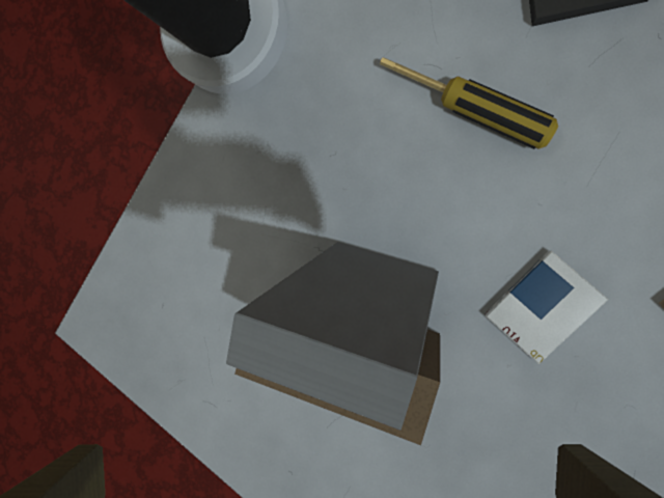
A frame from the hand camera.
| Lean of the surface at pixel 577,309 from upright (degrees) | 90° |
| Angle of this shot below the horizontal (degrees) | 76° |
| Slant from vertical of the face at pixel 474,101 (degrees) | 83° |
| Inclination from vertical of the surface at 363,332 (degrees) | 10° |
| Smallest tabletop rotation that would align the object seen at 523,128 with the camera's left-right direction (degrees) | 28° |
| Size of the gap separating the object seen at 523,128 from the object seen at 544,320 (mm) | 62 millimetres |
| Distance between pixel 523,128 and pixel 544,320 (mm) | 116 millimetres |
